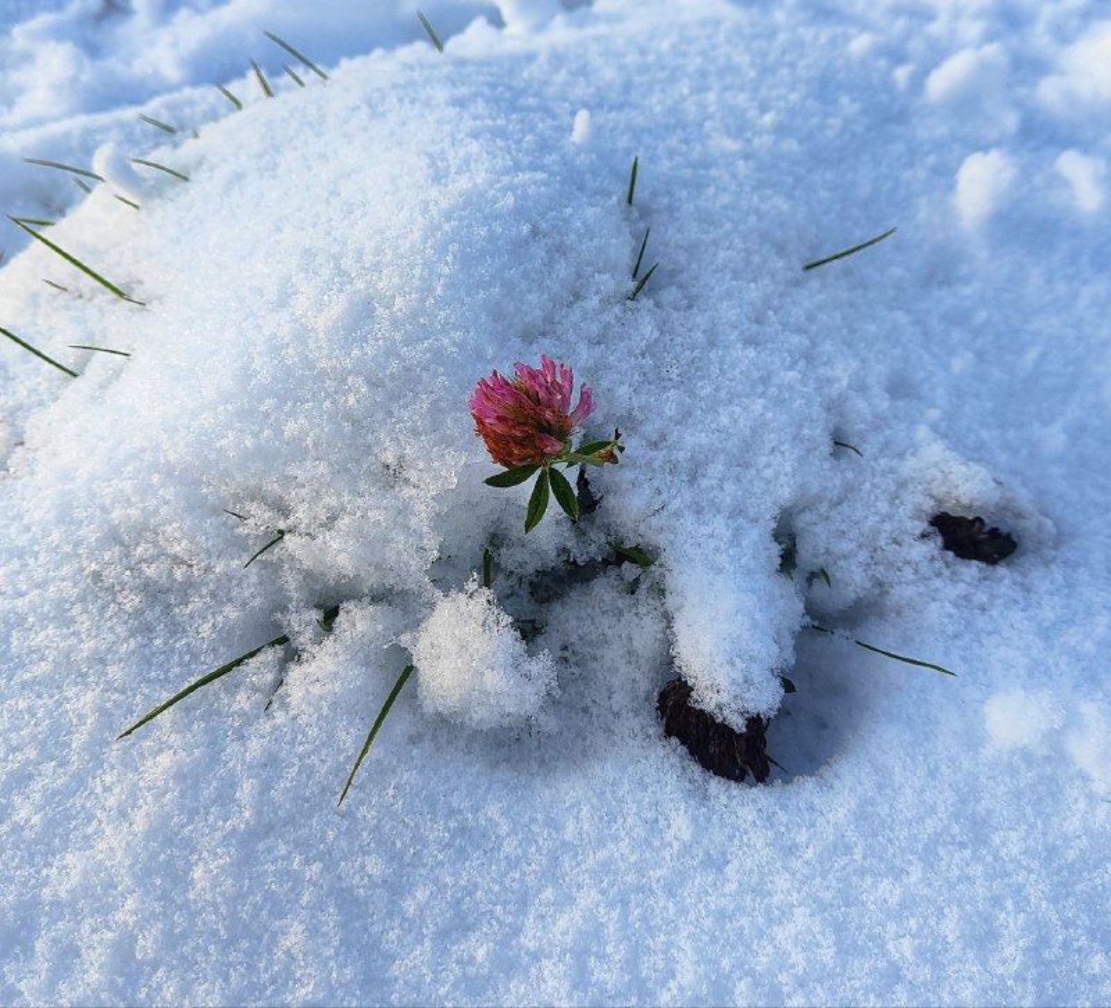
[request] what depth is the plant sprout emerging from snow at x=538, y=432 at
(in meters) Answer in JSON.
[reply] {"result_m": 0.202}
